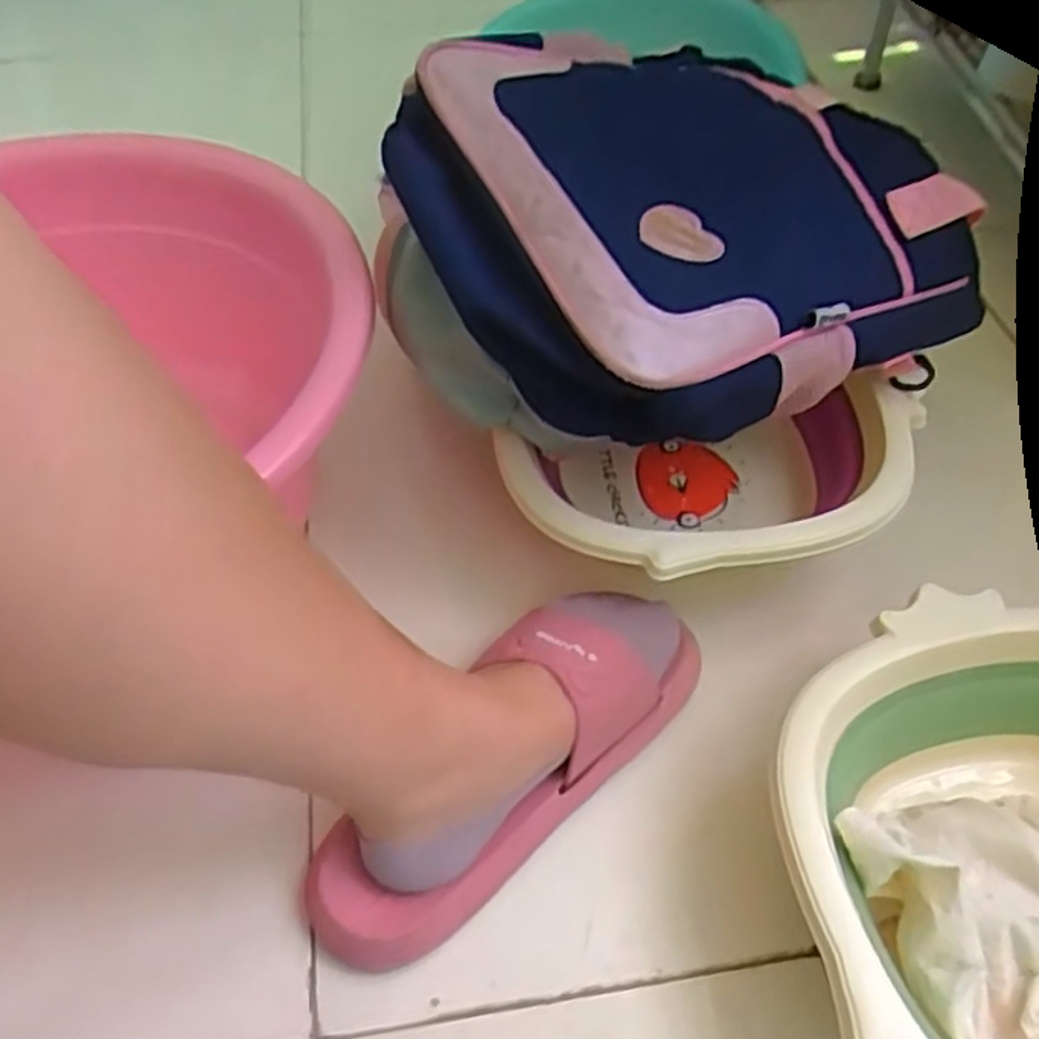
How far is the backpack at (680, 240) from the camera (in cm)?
59.5
